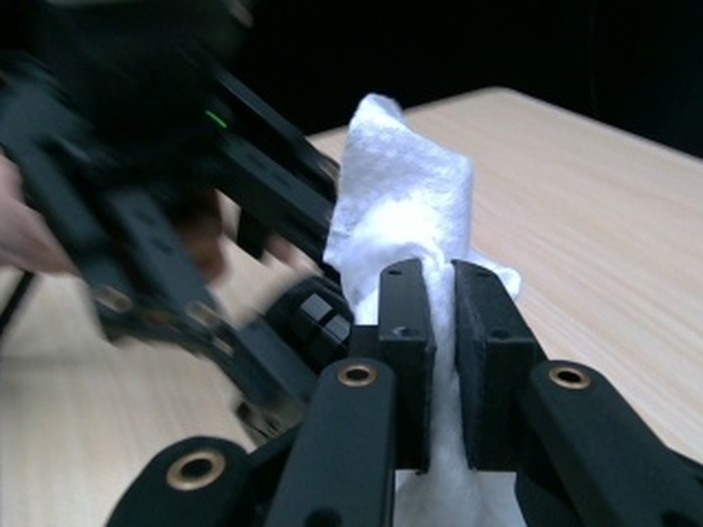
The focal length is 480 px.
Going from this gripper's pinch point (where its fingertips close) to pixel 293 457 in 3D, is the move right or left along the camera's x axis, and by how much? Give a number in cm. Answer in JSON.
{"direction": "left", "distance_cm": 2.3}

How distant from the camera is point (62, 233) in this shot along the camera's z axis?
133mm

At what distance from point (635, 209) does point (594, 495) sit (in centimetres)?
41.2

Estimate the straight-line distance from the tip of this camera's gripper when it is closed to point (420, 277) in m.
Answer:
0.020

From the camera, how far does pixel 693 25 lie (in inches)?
49.24

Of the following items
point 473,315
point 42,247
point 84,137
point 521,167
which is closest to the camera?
point 473,315

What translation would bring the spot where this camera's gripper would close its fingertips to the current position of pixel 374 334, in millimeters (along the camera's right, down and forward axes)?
(-13, 7, -24)

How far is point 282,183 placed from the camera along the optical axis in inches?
6.49

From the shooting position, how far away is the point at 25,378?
290mm

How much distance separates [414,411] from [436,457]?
1.4 cm

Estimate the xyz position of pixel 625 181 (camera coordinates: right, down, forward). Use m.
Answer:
(0.256, -0.077, 0.428)

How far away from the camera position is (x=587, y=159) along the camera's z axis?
466mm

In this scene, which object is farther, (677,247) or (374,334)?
(677,247)

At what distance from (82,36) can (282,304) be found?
8.5cm

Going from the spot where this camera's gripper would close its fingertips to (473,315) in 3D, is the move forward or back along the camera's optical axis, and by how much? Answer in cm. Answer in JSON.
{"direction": "back", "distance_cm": 3.2}

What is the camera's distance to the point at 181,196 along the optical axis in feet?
0.547

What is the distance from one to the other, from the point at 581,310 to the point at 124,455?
276 millimetres

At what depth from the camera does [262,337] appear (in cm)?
13.1

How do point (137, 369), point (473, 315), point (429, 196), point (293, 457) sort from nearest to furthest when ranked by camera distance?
point (293, 457)
point (473, 315)
point (429, 196)
point (137, 369)

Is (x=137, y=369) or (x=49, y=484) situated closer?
(x=49, y=484)

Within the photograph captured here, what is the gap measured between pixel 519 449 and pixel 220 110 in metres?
0.142

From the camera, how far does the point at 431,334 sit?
0.077 meters

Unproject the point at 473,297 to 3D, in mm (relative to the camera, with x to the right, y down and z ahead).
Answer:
(22, 6, 85)

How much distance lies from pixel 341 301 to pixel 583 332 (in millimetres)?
216

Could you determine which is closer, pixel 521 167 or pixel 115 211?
pixel 115 211

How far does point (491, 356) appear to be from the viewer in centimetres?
7.0

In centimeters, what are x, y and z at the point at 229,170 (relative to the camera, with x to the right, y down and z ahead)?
(-4.2, -3.2, 16.8)
